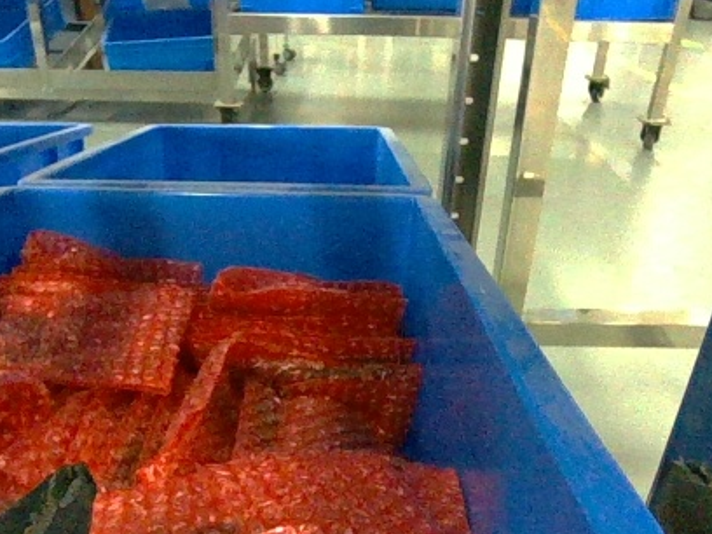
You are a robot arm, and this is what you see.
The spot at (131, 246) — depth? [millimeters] 563 mm.
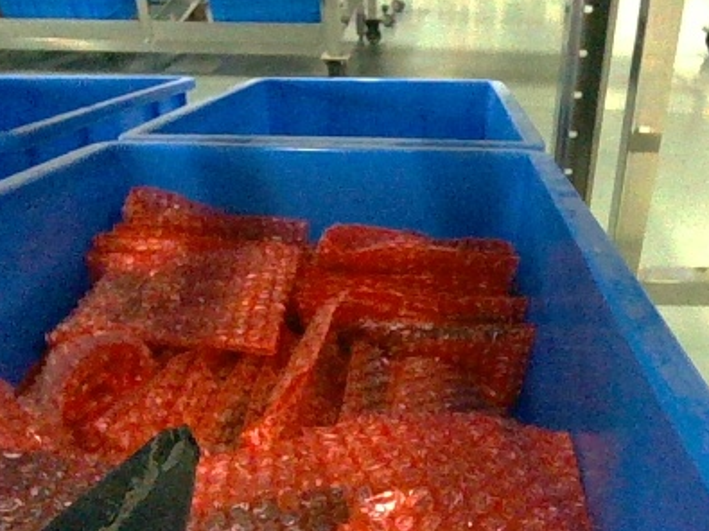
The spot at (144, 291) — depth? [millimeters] 475 mm.
